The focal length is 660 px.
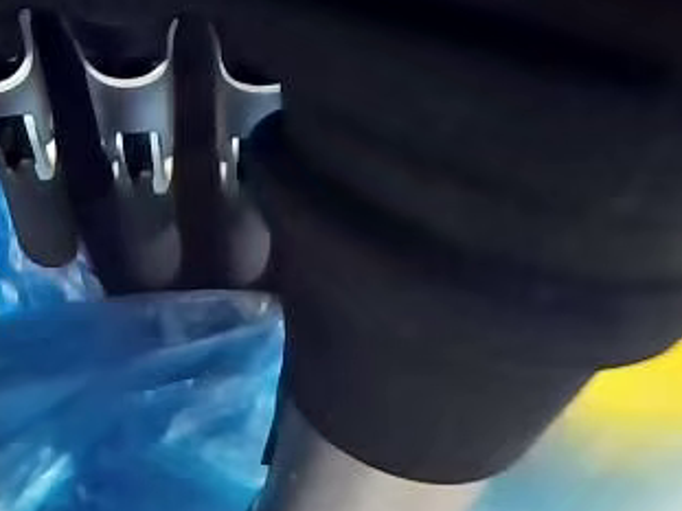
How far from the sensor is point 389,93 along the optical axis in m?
0.059

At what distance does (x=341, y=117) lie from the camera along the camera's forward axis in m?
0.063

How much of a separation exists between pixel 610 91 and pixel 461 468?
54 mm

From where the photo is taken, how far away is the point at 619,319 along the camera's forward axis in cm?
6.9

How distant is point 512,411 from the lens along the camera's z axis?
7.9 centimetres

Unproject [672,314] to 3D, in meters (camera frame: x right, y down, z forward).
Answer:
(0.034, 0.006, 0.071)

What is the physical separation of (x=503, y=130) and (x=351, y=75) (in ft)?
0.045

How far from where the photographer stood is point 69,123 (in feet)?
0.368

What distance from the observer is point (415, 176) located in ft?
0.206

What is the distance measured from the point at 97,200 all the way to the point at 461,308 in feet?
0.279

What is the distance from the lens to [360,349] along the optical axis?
7.6cm

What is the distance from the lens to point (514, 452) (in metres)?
0.089

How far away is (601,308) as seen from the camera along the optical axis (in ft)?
0.224

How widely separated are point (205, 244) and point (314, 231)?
3.05 inches

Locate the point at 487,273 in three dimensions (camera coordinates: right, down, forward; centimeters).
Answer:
(1.4, 0.2, 6.5)

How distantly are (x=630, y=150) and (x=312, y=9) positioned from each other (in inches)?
1.12

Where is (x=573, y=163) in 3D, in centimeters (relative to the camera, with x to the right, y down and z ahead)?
(1.9, -0.7, 5.7)
